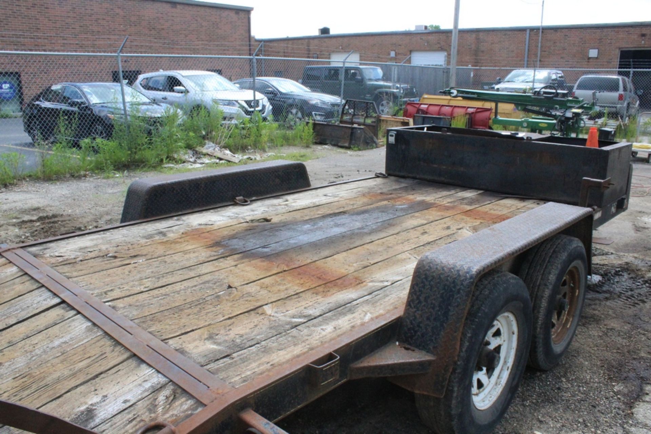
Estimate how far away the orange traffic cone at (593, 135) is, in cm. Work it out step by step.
Edge pixels: (592, 126), (592, 147)
Physical size ≈ 17.8 cm
Size in the image = 147 − 126 = 21 px
Focal length ≈ 560 px
Depth = focal length × physical size / size in the image = 560 × 17.8 / 21 = 474.7 cm
